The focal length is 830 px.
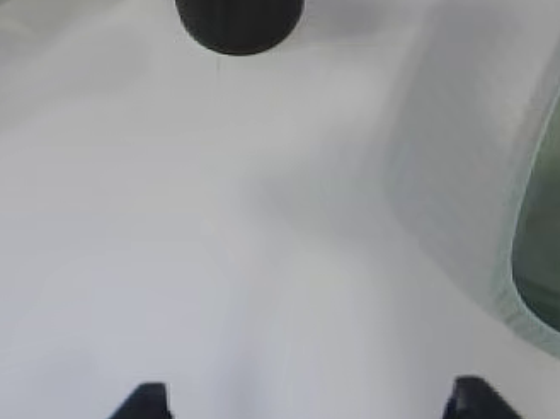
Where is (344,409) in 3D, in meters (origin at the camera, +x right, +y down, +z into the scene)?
(0.036, 0.110, 0.456)

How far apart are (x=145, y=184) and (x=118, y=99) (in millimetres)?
58

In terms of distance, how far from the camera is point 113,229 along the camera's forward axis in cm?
49.3

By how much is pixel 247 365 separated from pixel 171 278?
67mm

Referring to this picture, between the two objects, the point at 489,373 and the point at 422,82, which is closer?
the point at 489,373

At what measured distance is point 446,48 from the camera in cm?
51.6

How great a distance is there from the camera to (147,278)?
483mm

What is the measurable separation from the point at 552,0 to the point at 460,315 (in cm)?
20.9

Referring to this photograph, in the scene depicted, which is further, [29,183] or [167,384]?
[29,183]

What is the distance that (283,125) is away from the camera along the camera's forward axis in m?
0.507

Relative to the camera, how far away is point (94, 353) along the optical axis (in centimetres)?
47.2

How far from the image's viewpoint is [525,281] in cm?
46.3

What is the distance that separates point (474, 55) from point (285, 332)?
207mm

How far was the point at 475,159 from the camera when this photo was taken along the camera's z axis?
1.621 feet

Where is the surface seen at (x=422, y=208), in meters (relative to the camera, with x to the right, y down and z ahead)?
(0.084, -0.001, 0.487)

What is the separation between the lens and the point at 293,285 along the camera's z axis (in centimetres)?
47.8

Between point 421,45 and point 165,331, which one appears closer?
point 165,331

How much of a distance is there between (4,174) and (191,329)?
0.148 meters

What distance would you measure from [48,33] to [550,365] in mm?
362

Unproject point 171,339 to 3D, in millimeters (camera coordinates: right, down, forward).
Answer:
(-61, 74, 472)

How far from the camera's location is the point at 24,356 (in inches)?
18.66
